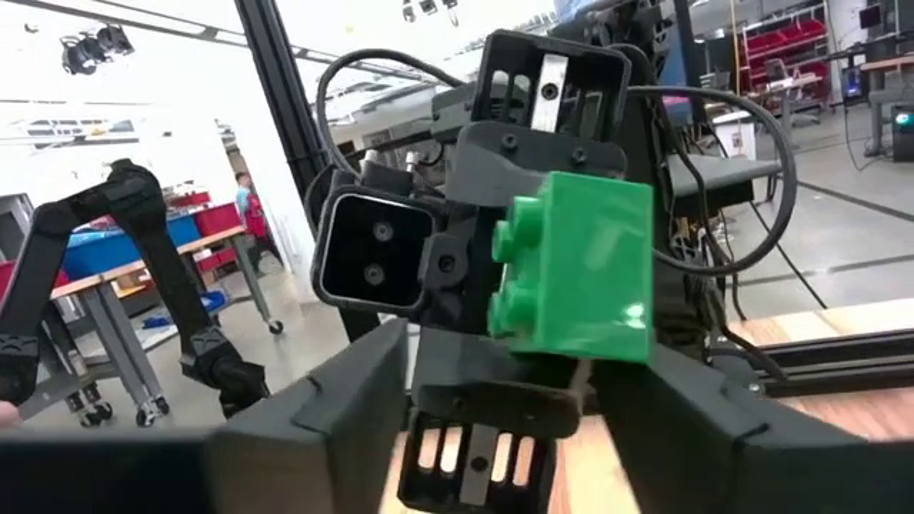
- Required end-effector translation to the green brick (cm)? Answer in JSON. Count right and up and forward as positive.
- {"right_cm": 1.2, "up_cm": 2.5, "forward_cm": -1.7}
